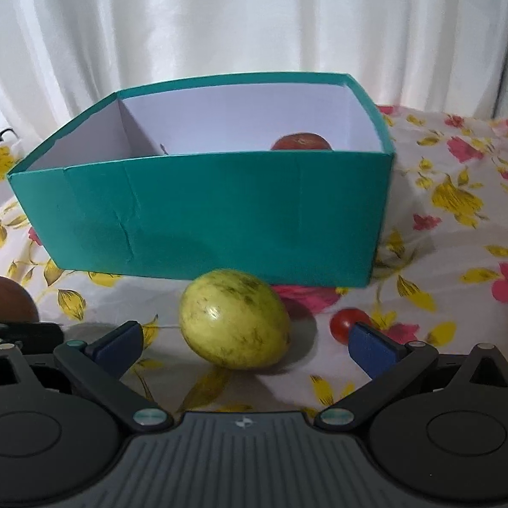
In the picture, would the yellow-green fruit at (233, 320) be moved right or left to get to the flowered cloth at (479, 255)? Format: JSON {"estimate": "right"}
Versus the yellow-green fruit at (233, 320), is the flowered cloth at (479, 255) closer or farther in camera depth? Format: JSON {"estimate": "farther"}
Which direction, right or left, gets the flowered cloth at (479, 255) over to the teal box at (165, 180)? Format: JSON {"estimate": "left"}
